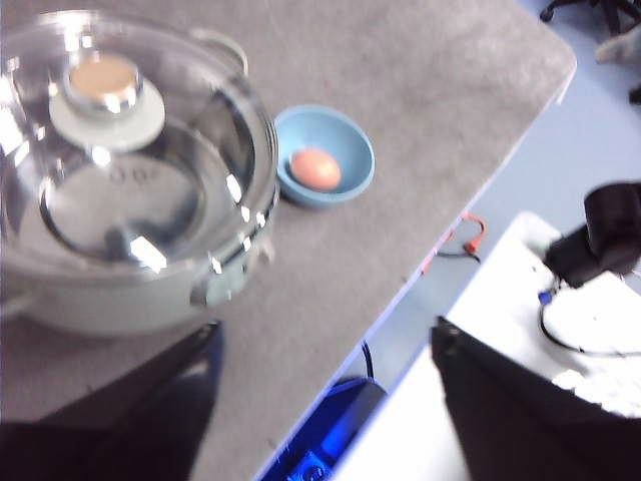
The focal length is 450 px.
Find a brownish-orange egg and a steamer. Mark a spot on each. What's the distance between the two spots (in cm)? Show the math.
Brownish-orange egg: pixel (313, 167), depth ≈ 48.9 cm
Steamer: pixel (121, 291), depth ≈ 29.6 cm
Offset across the image ≈ 16.3 cm
Depth offset = 48.9 - 29.6 = 19.3 cm
Distance = √(offset across the image² + depth offset²) = √(16.3² + 19.3²) = 25.3 cm
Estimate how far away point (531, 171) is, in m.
1.666
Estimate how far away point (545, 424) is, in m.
0.077
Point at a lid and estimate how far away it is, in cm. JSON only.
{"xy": [131, 169], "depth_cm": 42.4}
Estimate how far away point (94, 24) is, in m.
0.368
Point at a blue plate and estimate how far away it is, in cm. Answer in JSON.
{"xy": [357, 149], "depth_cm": 50.6}
